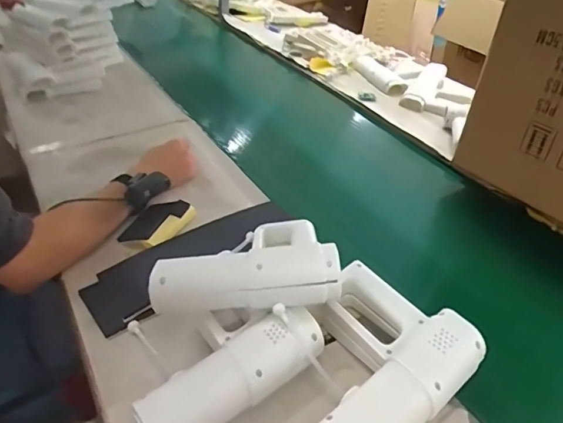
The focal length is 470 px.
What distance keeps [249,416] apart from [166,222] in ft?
1.13

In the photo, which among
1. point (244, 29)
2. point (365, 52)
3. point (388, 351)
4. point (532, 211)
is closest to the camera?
point (388, 351)

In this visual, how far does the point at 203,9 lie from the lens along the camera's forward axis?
7.360ft

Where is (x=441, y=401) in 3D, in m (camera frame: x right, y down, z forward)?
(0.162, 0.192, 0.475)

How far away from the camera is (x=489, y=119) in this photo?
80.7 centimetres

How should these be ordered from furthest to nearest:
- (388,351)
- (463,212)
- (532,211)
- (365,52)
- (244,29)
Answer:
(244,29), (365,52), (463,212), (532,211), (388,351)

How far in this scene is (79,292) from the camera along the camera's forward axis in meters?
0.63

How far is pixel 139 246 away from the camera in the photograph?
0.69m

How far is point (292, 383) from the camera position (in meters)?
0.53

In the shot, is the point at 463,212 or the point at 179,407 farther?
the point at 463,212

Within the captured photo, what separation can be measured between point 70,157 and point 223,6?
1.29m

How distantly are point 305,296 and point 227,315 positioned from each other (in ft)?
0.43

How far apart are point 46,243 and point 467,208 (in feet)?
2.57

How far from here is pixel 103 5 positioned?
1388mm

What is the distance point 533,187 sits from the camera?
0.78 m

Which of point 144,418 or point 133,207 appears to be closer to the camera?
point 144,418

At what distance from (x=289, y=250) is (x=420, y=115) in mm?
756

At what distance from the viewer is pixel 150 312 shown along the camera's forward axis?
59.9cm

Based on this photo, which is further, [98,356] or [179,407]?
[98,356]

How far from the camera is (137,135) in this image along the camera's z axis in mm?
988

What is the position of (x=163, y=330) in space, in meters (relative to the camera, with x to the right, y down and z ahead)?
(-0.151, 0.152, 0.599)

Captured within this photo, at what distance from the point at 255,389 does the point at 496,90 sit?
0.62m

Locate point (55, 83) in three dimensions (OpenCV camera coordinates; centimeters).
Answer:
(-59.6, -33.5, 123.7)
